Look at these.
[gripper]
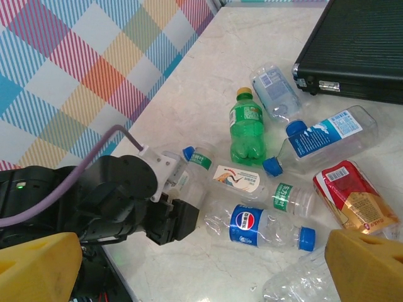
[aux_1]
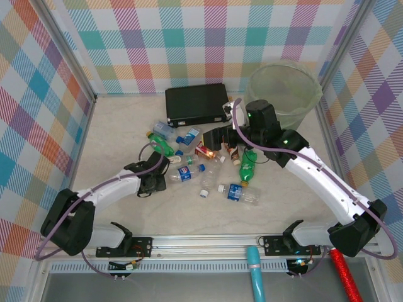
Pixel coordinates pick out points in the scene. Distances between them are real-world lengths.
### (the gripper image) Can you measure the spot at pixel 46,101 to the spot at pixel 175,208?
Roughly 0.454 m.

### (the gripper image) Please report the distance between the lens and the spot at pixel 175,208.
Roughly 0.368 m.

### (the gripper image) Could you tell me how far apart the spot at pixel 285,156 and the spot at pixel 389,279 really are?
It comes to 0.322 m.

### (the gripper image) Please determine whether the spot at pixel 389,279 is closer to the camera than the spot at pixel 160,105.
Yes

